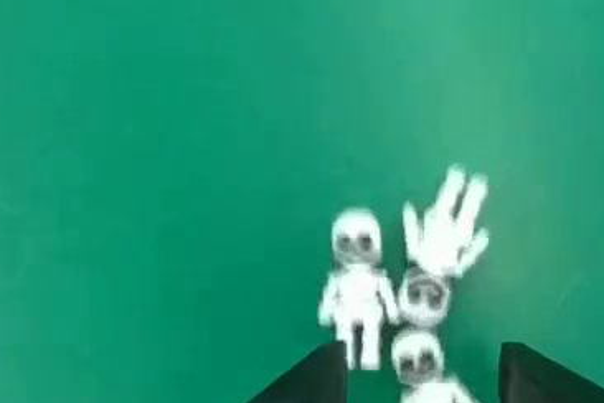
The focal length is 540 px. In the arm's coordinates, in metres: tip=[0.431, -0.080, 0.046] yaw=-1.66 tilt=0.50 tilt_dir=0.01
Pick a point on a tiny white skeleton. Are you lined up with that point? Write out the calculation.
Tiny white skeleton: at (357, 304)
Going straight down, the gripper lands at: (421, 363)
Error right in the picture ≈ -0.014 m
Error up in the picture ≈ 0.014 m
Picture right, in the arm's axes = (cos(yaw), sin(yaw)) = (cos(-1.66), sin(-1.66)) = (-0.089, -0.996)
Picture up, in the arm's axes = (-sin(yaw), cos(yaw)) = (0.996, -0.089)
Move = error right × picture right + error up × picture up = -0.014 × (-0.089, -0.996) + 0.014 × (0.996, -0.089) = (0.015, 0.013) m
New position = tip + move = (0.431, -0.080) + (0.015, 0.013) = (0.446, -0.067) m
Distance to move = √(0.015² + 0.013²) = 0.01985 m
Lined up (within 0.02 m)? 0.01985 < 0.02, so yes
